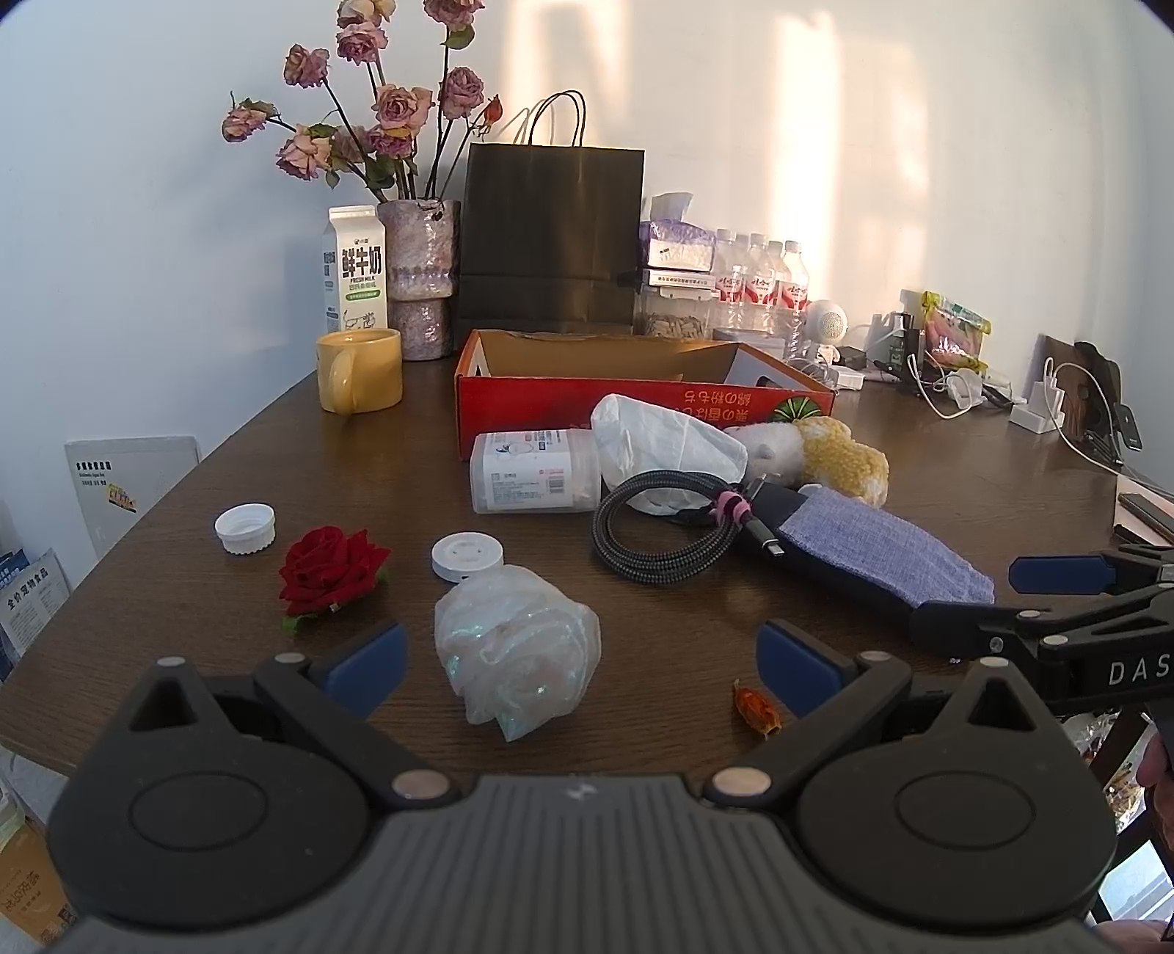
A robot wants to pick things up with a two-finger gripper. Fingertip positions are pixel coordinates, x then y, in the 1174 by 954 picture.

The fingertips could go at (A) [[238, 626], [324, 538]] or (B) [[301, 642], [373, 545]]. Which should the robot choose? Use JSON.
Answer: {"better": "B", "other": "slips"}

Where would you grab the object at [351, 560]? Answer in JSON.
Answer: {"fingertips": [[262, 600], [404, 559]]}

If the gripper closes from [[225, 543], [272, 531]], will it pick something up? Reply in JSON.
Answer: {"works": false, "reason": "too_narrow"}

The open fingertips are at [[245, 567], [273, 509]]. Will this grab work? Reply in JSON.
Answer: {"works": true}

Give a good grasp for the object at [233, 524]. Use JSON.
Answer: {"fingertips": [[205, 549], [292, 525]]}

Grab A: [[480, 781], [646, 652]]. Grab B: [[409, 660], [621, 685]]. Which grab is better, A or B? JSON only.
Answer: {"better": "B", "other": "slips"}

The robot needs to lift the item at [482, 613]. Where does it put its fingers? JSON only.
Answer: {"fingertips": [[407, 657], [625, 652]]}

